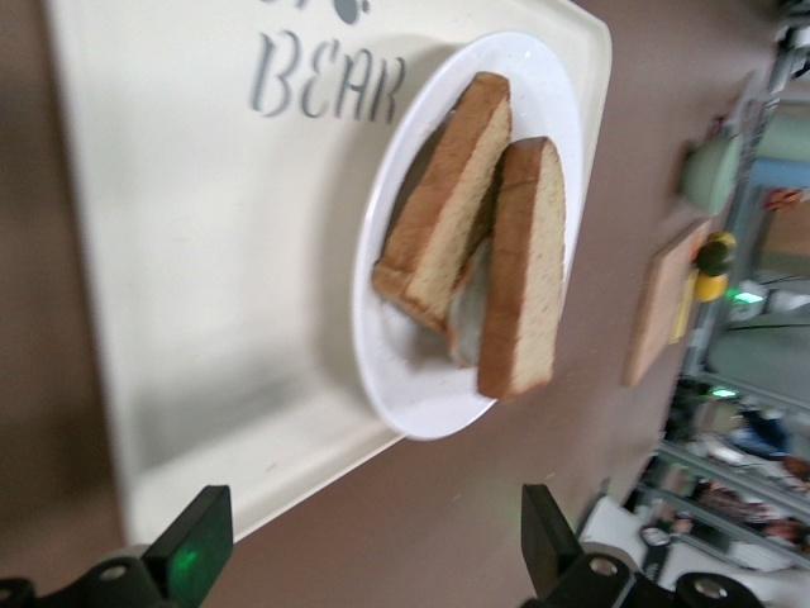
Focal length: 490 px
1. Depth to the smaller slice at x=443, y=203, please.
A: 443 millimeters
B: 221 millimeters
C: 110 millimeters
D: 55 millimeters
B
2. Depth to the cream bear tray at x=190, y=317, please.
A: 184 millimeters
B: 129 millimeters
A
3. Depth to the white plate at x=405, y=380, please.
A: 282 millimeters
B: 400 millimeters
A
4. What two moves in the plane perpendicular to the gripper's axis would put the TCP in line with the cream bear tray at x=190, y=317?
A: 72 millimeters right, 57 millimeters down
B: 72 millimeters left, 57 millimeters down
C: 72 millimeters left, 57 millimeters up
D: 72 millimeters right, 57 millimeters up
C
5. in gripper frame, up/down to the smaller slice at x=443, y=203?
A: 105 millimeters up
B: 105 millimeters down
A
